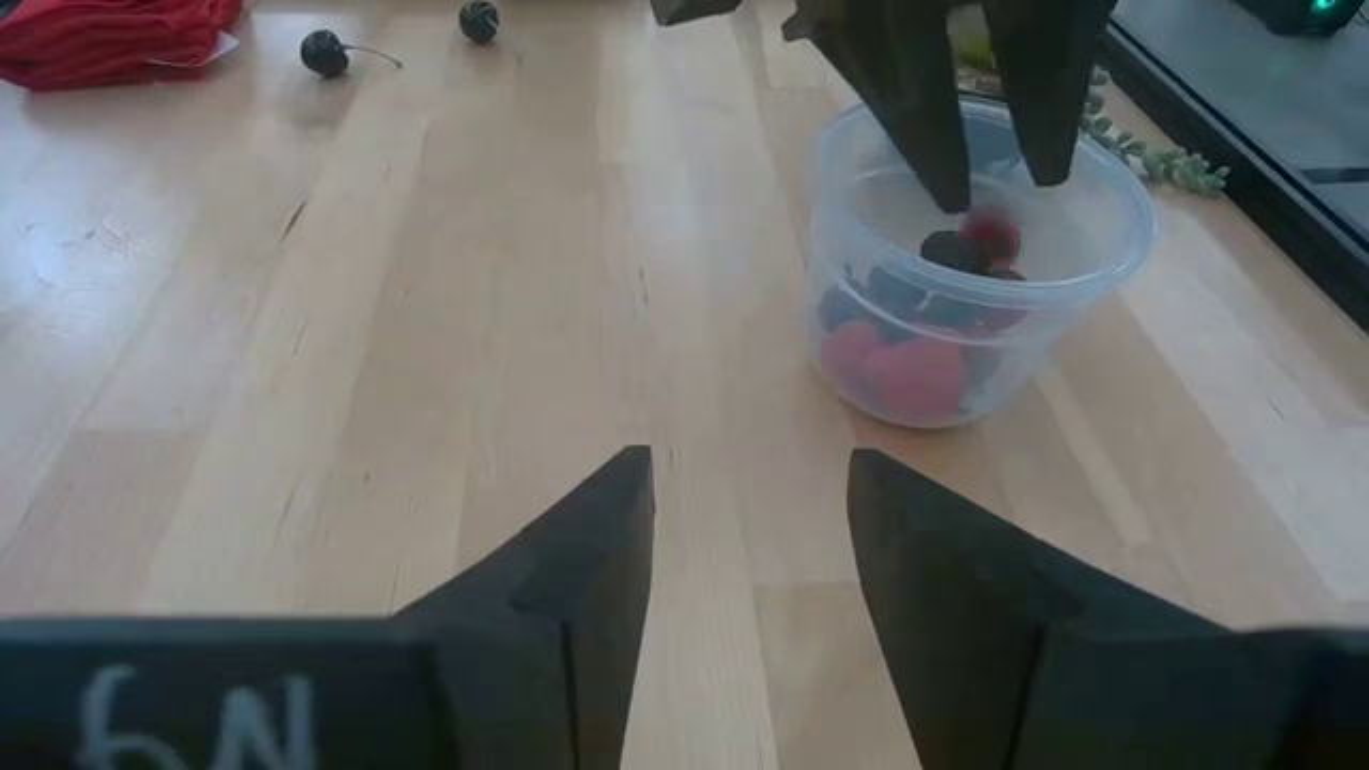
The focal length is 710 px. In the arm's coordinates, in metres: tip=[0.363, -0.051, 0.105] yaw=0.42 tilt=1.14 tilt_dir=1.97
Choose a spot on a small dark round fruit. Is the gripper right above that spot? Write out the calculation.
Small dark round fruit: pixel (326, 60)
Where the gripper would land: (704, 745)
Gap right in the image ~ -0.214 m
Gap up in the image ~ 0.355 m
Image right, in the arm's axes = (cos(yaw), sin(yaw)) = (cos(0.42), sin(0.42)) = (0.913, 0.408)
Image up, in the arm's axes = (-sin(yaw), cos(yaw)) = (-0.408, 0.913)
Move = gap right * image right + gap up * image up = -0.214 * (0.913, 0.408) + 0.355 * (-0.408, 0.913) = (-0.340, 0.237) m
New position = tip + move = (0.363, -0.051) + (-0.340, 0.237) = (0.023, 0.186) m
Length of the move = sqrt((-0.340)**2 + 0.237**2) = 0.414 m
Lined up (within 0.02 m)? 0.414 >= 0.02, so no
